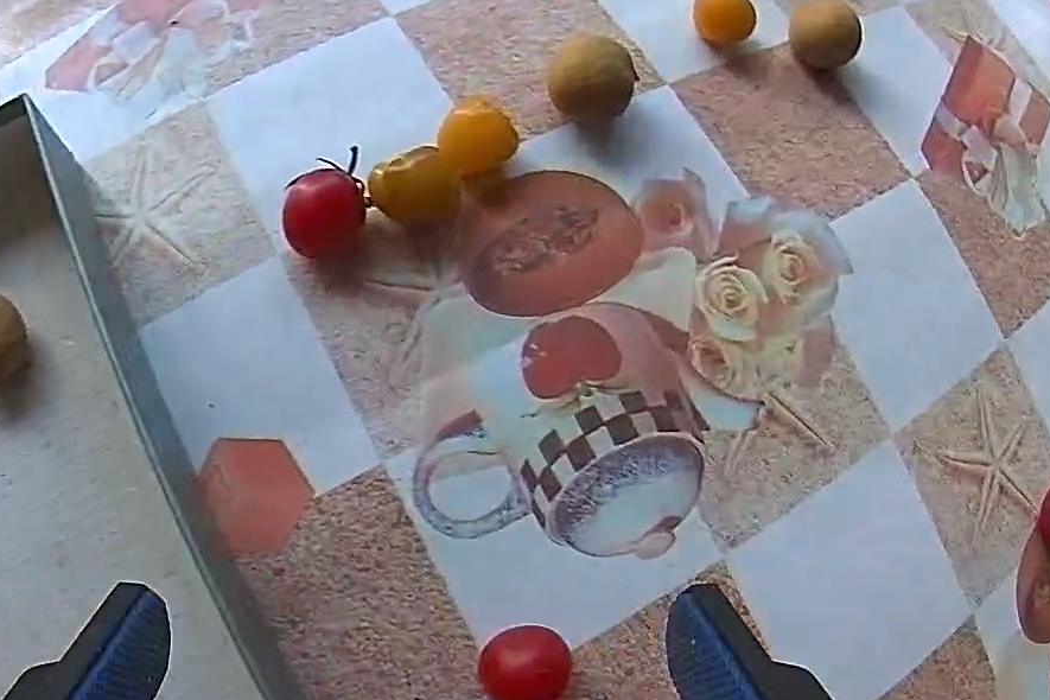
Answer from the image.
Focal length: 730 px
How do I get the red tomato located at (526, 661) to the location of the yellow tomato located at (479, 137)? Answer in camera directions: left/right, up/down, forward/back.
Left: 8 mm; up: 129 mm; forward: 33 mm

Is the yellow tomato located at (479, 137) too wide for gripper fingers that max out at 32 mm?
Nope

